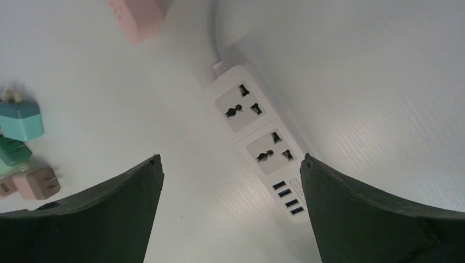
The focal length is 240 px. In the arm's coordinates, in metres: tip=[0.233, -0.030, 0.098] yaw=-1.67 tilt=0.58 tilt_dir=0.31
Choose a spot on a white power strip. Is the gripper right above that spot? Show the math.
White power strip: pixel (268, 141)
Where the gripper would land: (251, 125)
Gap right in the picture ~ 0.016 m
Gap up in the picture ~ -0.013 m
Picture right, in the arm's axes = (cos(yaw), sin(yaw)) = (cos(-1.67), sin(-1.67)) = (-0.099, -0.995)
Picture up, in the arm's axes = (-sin(yaw), cos(yaw)) = (0.995, -0.099)
Move = gap right * picture right + gap up * picture up = 0.016 * (-0.099, -0.995) + (-0.013) * (0.995, -0.099) = (-0.015, -0.015) m
New position = tip + move = (0.233, -0.030) + (-0.015, -0.015) = (0.218, -0.045) m
Length of the move = sqrt((-0.015)**2 + (-0.015)**2) = 0.021 m
Lined up (within 0.02 m)? 0.021 >= 0.02, so no
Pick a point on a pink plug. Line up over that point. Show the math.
Pink plug: pixel (36, 182)
Where the gripper would land: (251, 125)
Gap right in the picture ~ -0.294 m
Gap up in the picture ~ -0.109 m
Picture right, in the arm's axes = (cos(yaw), sin(yaw)) = (cos(-1.67), sin(-1.67)) = (-0.099, -0.995)
Picture up, in the arm's axes = (-sin(yaw), cos(yaw)) = (0.995, -0.099)
Move = gap right * picture right + gap up * picture up = -0.294 * (-0.099, -0.995) + (-0.109) * (0.995, -0.099) = (-0.079, 0.303) m
New position = tip + move = (0.233, -0.030) + (-0.079, 0.303) = (0.154, 0.273) m
Length of the move = sqrt((-0.079)**2 + 0.303**2) = 0.313 m
Already lined up (within 0.02 m)? 0.313 >= 0.02, so no
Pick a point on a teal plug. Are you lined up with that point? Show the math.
Teal plug: pixel (21, 126)
Where the gripper would land: (251, 125)
Gap right in the picture ~ -0.288 m
Gap up in the picture ~ -0.028 m
Picture right, in the arm's axes = (cos(yaw), sin(yaw)) = (cos(-1.67), sin(-1.67)) = (-0.099, -0.995)
Picture up, in the arm's axes = (-sin(yaw), cos(yaw)) = (0.995, -0.099)
Move = gap right * picture right + gap up * picture up = -0.288 * (-0.099, -0.995) + (-0.028) * (0.995, -0.099) = (0.001, 0.289) m
New position = tip + move = (0.233, -0.030) + (0.001, 0.289) = (0.234, 0.259) m
Length of the move = sqrt(0.001**2 + 0.289**2) = 0.289 m
Lined up (within 0.02 m)? 0.289 >= 0.02, so no
